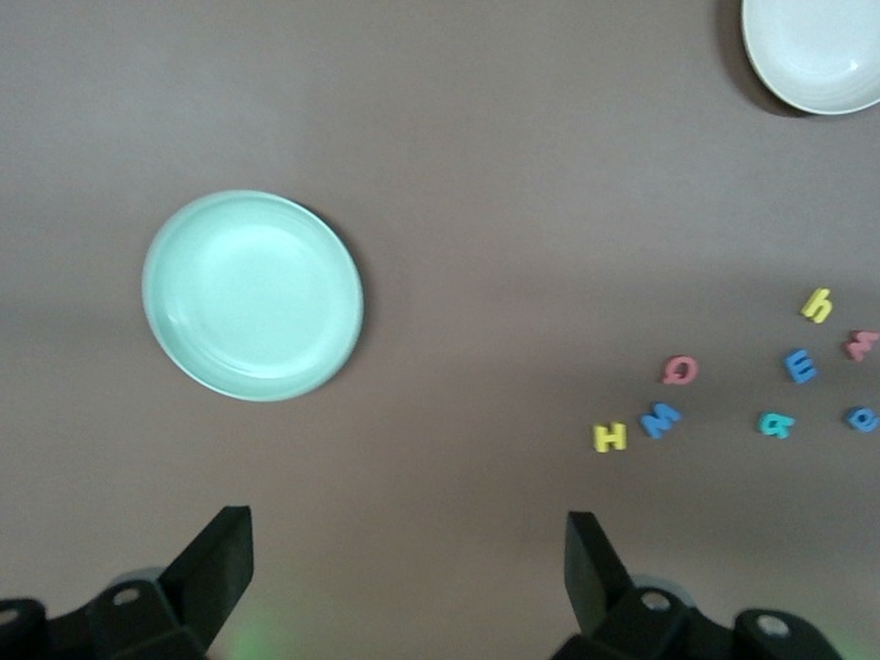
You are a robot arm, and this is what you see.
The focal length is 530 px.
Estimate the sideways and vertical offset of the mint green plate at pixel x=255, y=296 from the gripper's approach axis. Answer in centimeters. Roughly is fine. left: 18, up: 7
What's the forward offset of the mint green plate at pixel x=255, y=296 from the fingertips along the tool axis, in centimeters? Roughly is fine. 36
